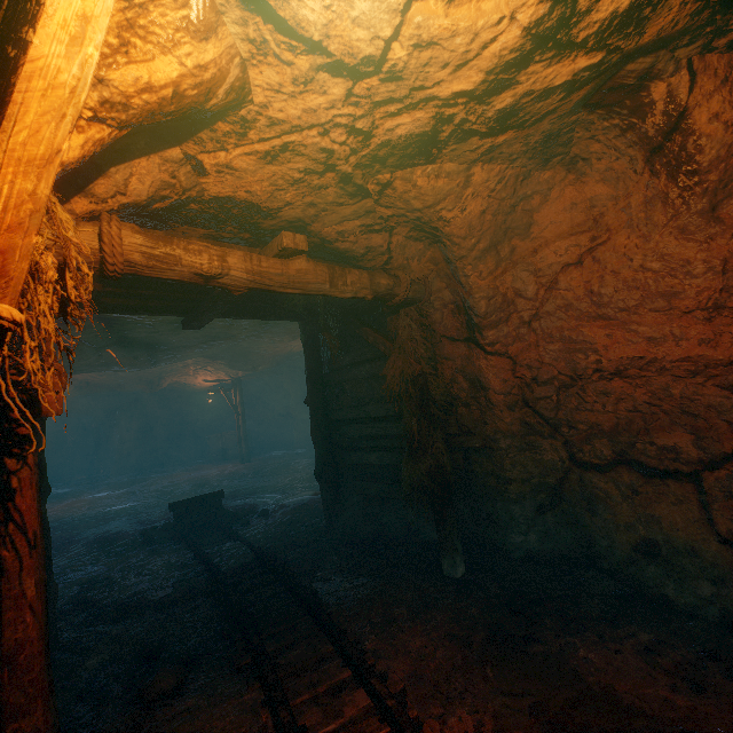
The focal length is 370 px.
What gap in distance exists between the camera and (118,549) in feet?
25.8

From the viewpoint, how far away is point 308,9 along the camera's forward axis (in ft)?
6.31

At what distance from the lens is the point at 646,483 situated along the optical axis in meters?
3.83

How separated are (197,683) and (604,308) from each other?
544cm

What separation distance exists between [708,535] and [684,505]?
0.92 feet

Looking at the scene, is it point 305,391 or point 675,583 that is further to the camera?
point 305,391

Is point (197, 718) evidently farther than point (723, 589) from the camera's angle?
No

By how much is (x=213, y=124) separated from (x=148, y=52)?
78cm

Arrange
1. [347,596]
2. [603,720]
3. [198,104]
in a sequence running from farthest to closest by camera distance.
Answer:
[347,596] → [603,720] → [198,104]

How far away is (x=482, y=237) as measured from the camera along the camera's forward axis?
4156mm

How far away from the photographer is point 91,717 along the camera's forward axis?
3285mm

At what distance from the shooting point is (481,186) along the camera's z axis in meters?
3.77

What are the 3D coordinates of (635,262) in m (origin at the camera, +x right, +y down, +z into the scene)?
(2.56, -0.99, 3.50)

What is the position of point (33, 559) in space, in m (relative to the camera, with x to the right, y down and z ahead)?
(-2.14, 1.24, 2.36)

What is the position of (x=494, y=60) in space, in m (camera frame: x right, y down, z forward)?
(0.80, -1.92, 2.29)

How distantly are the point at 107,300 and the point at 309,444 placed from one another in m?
18.6

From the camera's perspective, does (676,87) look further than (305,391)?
No

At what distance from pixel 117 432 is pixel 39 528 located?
2604cm

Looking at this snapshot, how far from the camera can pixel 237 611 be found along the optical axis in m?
4.42

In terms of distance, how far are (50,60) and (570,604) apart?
5490 mm

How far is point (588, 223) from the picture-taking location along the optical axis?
3863mm

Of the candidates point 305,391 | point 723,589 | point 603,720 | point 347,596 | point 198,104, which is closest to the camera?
point 198,104

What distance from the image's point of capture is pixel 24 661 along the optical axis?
2260mm
